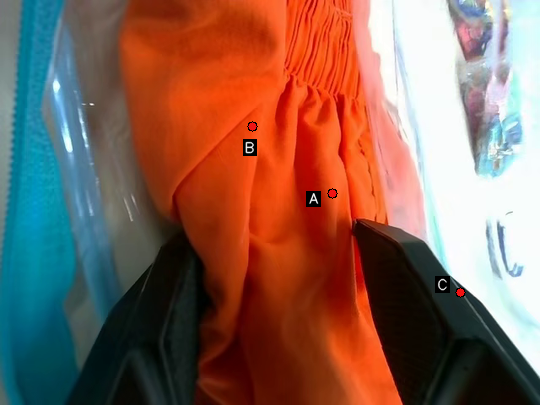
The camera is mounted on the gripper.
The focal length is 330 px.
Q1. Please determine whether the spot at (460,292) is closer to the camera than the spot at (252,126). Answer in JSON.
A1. {"result": true}

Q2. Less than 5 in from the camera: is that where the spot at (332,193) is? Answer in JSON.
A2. {"result": true}

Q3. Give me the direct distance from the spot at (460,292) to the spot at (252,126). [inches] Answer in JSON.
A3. {"result_in": 2.3}

